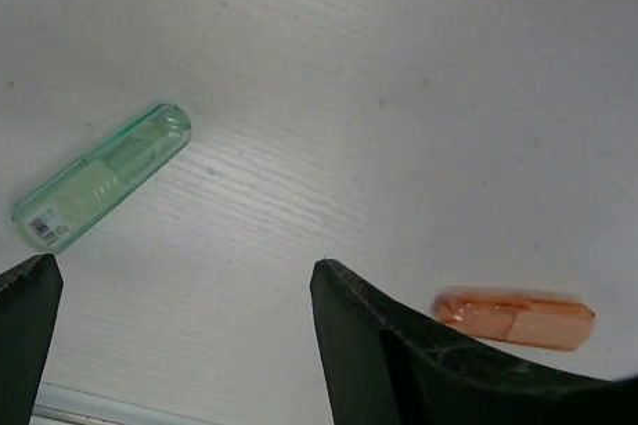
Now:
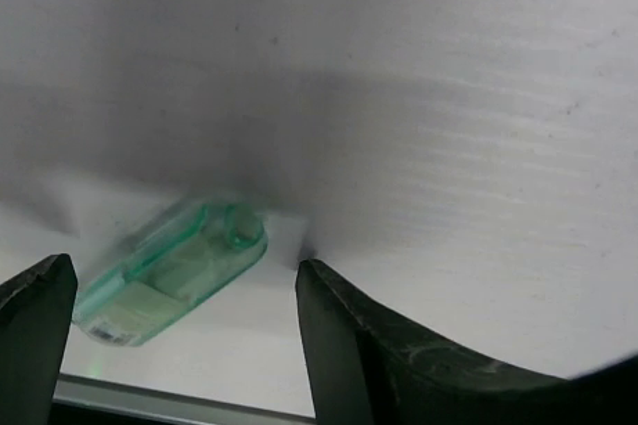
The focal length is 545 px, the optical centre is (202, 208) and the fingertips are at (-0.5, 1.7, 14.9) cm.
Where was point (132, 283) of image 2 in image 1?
[90, 162]
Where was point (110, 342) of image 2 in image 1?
[42, 237]
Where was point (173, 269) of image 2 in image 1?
[129, 145]
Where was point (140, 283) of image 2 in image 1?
[98, 160]
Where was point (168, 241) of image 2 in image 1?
[131, 122]
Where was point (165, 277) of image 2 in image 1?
[119, 154]
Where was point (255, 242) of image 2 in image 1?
[186, 129]
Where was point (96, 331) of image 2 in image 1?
[35, 223]
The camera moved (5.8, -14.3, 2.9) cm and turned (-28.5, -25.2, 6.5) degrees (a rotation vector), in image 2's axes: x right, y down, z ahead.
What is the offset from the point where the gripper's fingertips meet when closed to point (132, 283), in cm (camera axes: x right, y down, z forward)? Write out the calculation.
Match in image 1: (90, 162)
Lens distortion: small
Without the rotation = (90, 162) rotated by (28.5, 25.2, -6.5) degrees = (317, -154)
Shift in y = -154 - 283 = -437 px
Pixels from centre = -154 - 208 = -362 px
Depth = (focal length * move down - pixels from centre * move ahead) / shift = (545 * (-14.3) - (-362) * 2.9) / (-437) = (-7793.5 - (-1049.8)) / (-437) = -6743.7 / (-437) = 15.4 cm
Right of the camera = (x - centre x) * depth / focal length = (132 - 202) * 15.4 / 545 = -2.0 cm
Down from the camera = (y - centre y) * depth / focal length = (283 - 208) * 15.4 / 545 = 2.1 cm
From the fingertips = (right, down, depth) - fingertips = (-2.0, 2.1, 15.4) - (-0.5, 1.7, 14.9) = (-1.5, 0.4, 0.5) cm
Between the fingers? yes
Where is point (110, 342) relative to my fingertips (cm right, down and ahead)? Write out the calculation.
Match in image 1: (42, 237)
Lens distortion: small
Without the rotation = (42, 237) rotated by (28.5, 25.2, -6.5) degrees = (276, -46)
Shift in y = -46 - 342 = -388 px
Pixels from centre = -46 - 208 = -254 px
Depth = (focal length * move down - pixels from centre * move ahead) / shift = (545 * (-14.3) - (-254) * 2.9) / (-388) = (-7793.5 - (-736.6)) / (-388) = -7056.9 / (-388) = 18.2 cm
Right of the camera = (x - centre x) * depth / focal length = (110 - 202) * 18.2 / 545 = -3.1 cm
Down from the camera = (y - centre y) * depth / focal length = (342 - 208) * 18.2 / 545 = 4.5 cm
From the fingertips = (right, down, depth) - fingertips = (-3.1, 4.5, 18.2) - (-0.5, 1.7, 14.9) = (-2.6, 2.8, 3.3) cm
Between the fingers? no
